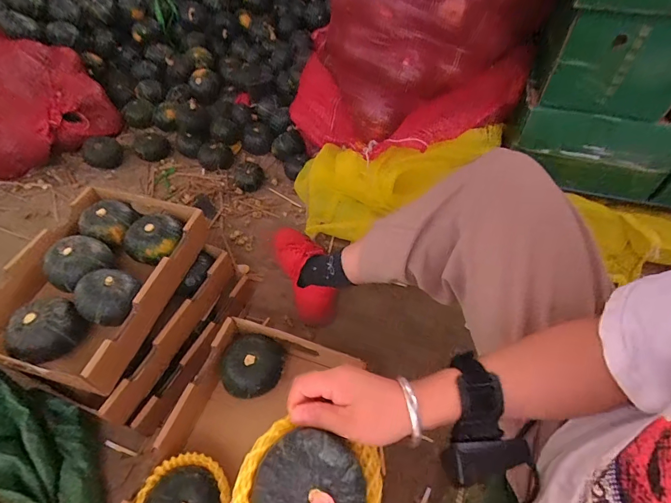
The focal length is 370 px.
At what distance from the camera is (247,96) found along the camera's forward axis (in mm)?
1182

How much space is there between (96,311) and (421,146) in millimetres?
597

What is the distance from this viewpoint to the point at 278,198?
97.8 cm

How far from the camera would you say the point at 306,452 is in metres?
0.286

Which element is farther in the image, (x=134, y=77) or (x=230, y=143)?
(x=134, y=77)

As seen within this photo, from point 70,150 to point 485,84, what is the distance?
3.595ft

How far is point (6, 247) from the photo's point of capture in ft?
2.835

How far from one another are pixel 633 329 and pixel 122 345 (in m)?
0.582

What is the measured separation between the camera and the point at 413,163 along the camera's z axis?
720mm

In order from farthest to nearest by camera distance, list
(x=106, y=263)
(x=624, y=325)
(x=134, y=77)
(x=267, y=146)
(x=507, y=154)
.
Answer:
(x=134, y=77) → (x=267, y=146) → (x=106, y=263) → (x=507, y=154) → (x=624, y=325)

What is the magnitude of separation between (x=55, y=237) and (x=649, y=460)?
2.598ft

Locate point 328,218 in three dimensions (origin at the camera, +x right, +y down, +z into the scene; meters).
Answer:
(-0.017, -0.080, 0.912)

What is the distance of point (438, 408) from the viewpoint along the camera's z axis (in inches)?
12.48

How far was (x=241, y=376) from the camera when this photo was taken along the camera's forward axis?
1.773 feet

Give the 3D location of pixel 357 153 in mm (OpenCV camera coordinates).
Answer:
(47, -208, 788)

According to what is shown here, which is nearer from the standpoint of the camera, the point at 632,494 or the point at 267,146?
the point at 632,494

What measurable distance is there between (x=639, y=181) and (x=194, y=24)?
56.34 inches

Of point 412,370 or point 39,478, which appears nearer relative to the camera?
point 39,478

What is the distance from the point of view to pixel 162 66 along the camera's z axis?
1.257m

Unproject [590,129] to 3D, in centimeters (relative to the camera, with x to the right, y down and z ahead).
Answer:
(47.1, -22.6, 68.8)

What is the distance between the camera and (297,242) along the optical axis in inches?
30.23

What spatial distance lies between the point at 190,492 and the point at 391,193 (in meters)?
0.578

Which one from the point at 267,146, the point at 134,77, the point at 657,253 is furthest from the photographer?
the point at 134,77
